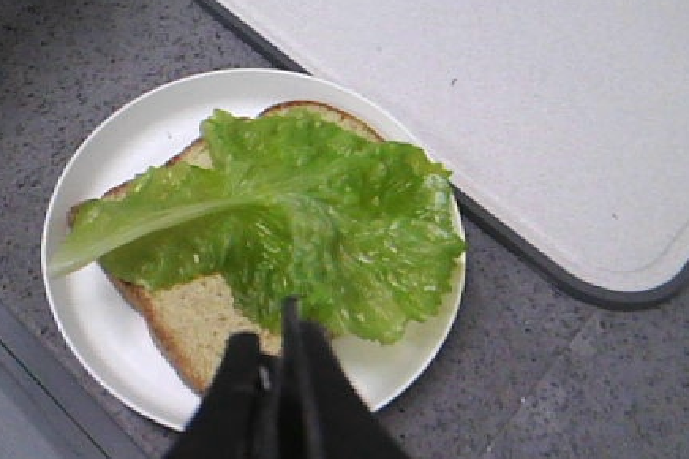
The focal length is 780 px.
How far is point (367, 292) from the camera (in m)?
0.301
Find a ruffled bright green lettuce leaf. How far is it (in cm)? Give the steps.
Location: (329, 217)
Opposite edges: (134, 181), (455, 261)
Span in pixels = sqrt((455 - 134)^2 + (261 - 181)^2) = 331 px
True span: about 13.7 cm
Distance = focal length * true span / span in pixels = 780 * 13.7 / 331 = 32.3 cm
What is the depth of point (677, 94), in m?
0.415
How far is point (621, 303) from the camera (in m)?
0.346
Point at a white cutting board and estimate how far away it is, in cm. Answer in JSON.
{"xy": [569, 59], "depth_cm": 42.5}
